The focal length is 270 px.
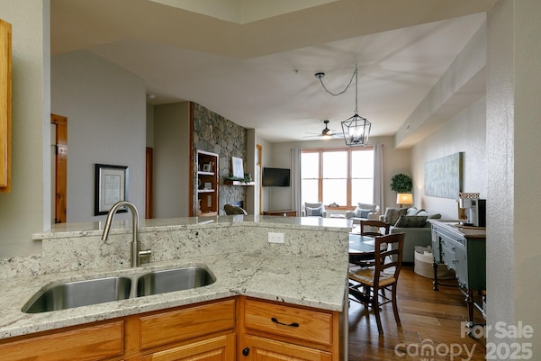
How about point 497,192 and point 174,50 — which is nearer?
point 497,192

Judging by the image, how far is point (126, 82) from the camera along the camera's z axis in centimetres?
349

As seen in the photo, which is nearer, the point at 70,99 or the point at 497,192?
the point at 497,192

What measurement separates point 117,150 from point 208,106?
231cm

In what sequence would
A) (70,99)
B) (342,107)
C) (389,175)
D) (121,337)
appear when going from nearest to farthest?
1. (121,337)
2. (70,99)
3. (342,107)
4. (389,175)

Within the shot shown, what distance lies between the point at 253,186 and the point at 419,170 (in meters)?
4.37

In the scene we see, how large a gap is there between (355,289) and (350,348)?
107cm

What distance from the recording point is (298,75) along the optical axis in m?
3.66

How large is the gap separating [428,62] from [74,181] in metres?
4.26

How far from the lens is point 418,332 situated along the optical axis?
251 centimetres

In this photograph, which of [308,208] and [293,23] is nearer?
[293,23]

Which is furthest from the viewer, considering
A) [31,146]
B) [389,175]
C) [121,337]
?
[389,175]

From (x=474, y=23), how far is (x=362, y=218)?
564 cm

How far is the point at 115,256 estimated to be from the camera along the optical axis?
1531mm

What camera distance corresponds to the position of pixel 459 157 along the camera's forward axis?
430 cm

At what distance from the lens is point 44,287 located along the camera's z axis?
1.24 m

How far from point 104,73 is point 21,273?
2.63 metres

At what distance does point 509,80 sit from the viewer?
1.43m

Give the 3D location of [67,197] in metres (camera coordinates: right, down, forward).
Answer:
(-2.09, 0.18, 2.73)

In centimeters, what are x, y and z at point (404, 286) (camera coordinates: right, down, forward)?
(179, 143, 365)

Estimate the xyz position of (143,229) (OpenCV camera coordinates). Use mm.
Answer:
(-762, 292, 1604)

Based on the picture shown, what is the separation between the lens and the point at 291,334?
1.16m

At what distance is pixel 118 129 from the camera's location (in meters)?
3.34
